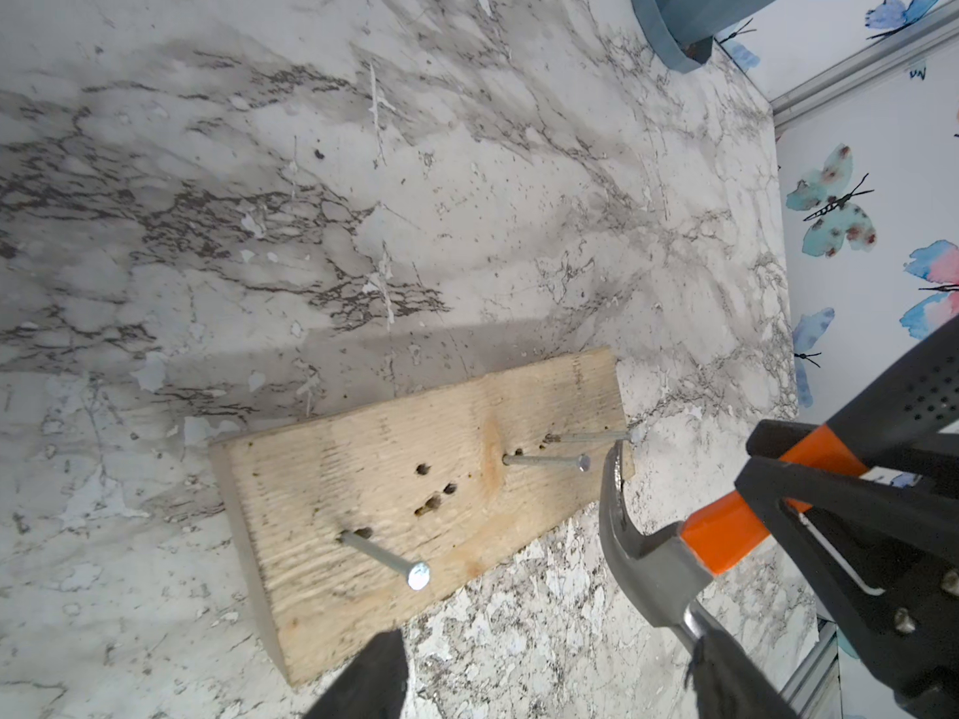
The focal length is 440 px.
Along the gripper's pointing direction, the wooden board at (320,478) lies ahead of the fingertips by 6 cm.
Along the gripper's pointing direction, the nail at (577,461) lies ahead of the fingertips by 10 cm.
To reach the nail at (577,461), the hand has to go right.
Compared with the fingertips, the wooden board sits off to the side by 8 cm left.
